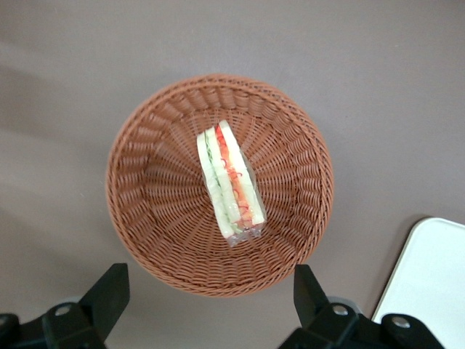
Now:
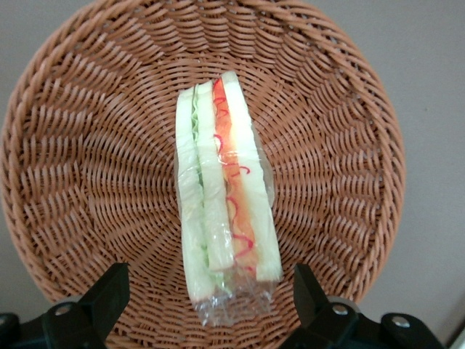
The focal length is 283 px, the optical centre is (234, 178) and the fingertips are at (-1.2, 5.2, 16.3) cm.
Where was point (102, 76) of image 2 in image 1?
[151, 134]
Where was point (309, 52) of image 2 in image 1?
[264, 103]
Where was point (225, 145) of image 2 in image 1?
[228, 163]
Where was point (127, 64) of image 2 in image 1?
[164, 125]
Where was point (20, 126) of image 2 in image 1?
[116, 171]
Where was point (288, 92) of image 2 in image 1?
[259, 123]
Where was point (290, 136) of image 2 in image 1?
[265, 148]
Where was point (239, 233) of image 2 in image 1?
[241, 205]
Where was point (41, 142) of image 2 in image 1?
[125, 178]
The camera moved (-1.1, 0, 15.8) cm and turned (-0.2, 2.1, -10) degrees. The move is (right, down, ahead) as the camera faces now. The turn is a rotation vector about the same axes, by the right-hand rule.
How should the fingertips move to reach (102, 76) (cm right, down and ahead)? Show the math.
In image 1: (151, 134)
Lens distortion: small
Without the rotation = (151, 134) rotated by (0.2, -2.1, 10) degrees = (149, 118)
Disparity in x = 149 − 102 = 47 px
Pixels from centre = 149 − 234 = -85 px
Depth = (focal length × move right − pixels from centre × move ahead) / disparity = (283 × (-1.1) − (-85) × 15.8) / 47 = (-311.3 − (-1343)) / 47 = 1031.7 / 47 = 22.0 cm
Right of the camera = (x − centre x) × depth / focal length = (102 − 234) × 22.0 / 283 = -10.3 cm
Down from the camera = (y − centre y) × depth / focal length = (76 − 178) × 22.0 / 283 = -7.9 cm
Offset = (right, down, depth) − fingertips = (-10.3, -7.9, 22.0) − (-1.2, 5.2, 16.3) = (-9.1, -13.1, 5.7) cm
If I closed now, would that point be between the fingertips? no
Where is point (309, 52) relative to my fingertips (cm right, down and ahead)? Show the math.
In image 1: (264, 103)
Lens distortion: small
Without the rotation = (264, 103) rotated by (0.2, -2.1, 10) degrees = (266, 108)
Disparity in y = 108 − 52 = 56 px
Pixels from centre = 108 − 178 = -70 px
Depth = (focal length × move down − pixels from centre × move ahead) / disparity = (283 × 0 − (-70) × 15.8) / 56 = (0 − (-1106)) / 56 = 1106 / 56 = 19.8 cm
Right of the camera = (x − centre x) × depth / focal length = (309 − 234) × 19.8 / 283 = 5.2 cm
Down from the camera = (y − centre y) × depth / focal length = (52 − 178) × 19.8 / 283 = -8.8 cm
Offset = (right, down, depth) − fingertips = (5.2, -8.8, 19.8) − (-1.2, 5.2, 16.3) = (6.4, -14.0, 3.5) cm
If I closed now, would that point be between the fingertips? no
